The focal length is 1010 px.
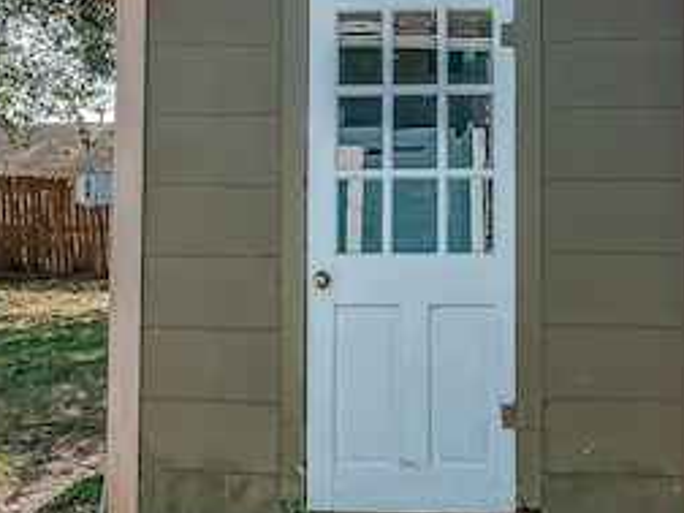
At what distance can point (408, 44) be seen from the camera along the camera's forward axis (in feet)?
12.8

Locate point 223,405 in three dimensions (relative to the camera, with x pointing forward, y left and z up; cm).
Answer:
(408, 45, -59)

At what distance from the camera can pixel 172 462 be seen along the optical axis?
13.6 feet

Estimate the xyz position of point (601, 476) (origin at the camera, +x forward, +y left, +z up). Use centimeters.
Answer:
(382, -100, -84)

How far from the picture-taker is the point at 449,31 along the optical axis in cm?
387

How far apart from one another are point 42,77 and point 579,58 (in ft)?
40.3

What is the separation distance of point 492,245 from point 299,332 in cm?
83

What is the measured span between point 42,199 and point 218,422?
11.3 meters

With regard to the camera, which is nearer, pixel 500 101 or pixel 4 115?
pixel 500 101

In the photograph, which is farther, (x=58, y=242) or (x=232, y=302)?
(x=58, y=242)

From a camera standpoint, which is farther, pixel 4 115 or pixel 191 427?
pixel 4 115

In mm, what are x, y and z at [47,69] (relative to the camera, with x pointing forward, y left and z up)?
(14640, 4130, 2674)

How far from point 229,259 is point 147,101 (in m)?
0.70

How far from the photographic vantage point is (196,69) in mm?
4037

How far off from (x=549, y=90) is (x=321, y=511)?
187cm

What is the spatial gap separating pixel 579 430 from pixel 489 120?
124 cm

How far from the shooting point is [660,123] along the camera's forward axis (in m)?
3.71

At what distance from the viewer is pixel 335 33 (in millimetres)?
3933

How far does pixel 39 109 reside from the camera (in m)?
15.4

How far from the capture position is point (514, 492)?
153 inches

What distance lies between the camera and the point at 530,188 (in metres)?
3.81
